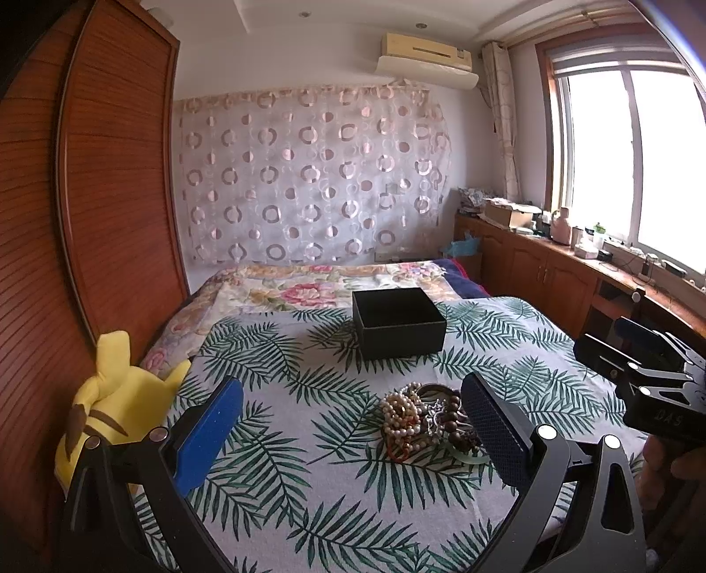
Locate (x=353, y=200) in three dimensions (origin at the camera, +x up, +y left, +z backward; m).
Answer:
(0.807, -0.007, -2.107)

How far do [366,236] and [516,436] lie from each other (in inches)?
88.97

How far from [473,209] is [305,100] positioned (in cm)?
165.8

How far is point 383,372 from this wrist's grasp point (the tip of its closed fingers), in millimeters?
253

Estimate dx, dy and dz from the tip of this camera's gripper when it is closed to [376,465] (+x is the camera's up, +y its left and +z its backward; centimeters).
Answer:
(-13.4, -2.4, -10.7)

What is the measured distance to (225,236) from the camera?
2.049 meters

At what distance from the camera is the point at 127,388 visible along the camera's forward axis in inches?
16.33

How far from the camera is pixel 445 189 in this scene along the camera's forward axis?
2.161 meters

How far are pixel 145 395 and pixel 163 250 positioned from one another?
2.750ft

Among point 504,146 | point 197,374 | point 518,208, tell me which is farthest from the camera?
point 504,146

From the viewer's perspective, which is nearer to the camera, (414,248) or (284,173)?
(284,173)

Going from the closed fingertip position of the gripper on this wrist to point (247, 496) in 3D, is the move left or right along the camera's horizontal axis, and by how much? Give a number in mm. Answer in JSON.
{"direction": "left", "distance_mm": 102}

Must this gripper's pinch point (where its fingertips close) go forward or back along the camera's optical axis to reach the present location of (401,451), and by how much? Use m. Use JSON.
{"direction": "forward", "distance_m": 0.120}

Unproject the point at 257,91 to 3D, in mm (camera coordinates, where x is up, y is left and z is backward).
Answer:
(1660, 755, -1584)

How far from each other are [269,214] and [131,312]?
1483 millimetres

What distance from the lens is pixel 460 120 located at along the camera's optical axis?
190.2cm

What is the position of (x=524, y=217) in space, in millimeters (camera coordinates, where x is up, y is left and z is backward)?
(589, -1224, -1592)

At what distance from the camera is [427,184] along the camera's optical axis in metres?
2.109

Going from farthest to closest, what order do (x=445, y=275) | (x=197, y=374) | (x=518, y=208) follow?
1. (x=518, y=208)
2. (x=445, y=275)
3. (x=197, y=374)

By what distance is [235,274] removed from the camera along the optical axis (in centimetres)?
139.5

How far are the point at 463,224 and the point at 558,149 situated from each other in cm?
111.1

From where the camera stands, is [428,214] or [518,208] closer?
[518,208]

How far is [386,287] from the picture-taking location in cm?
136.2

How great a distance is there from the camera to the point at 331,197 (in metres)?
2.067

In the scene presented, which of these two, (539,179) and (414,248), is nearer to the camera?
(539,179)

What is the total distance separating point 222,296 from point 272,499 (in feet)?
3.608

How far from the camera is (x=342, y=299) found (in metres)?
1.214
